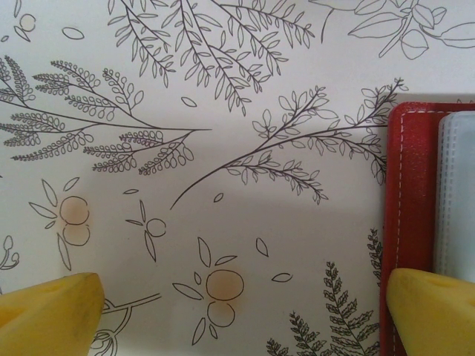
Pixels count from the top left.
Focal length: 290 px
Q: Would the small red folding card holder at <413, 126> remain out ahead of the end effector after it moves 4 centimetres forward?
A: nope
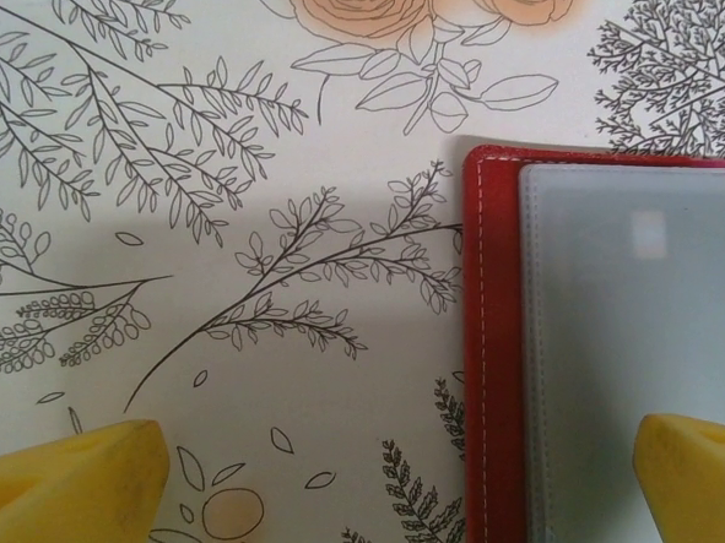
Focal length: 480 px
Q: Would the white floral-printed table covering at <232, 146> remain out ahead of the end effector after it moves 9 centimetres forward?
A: nope
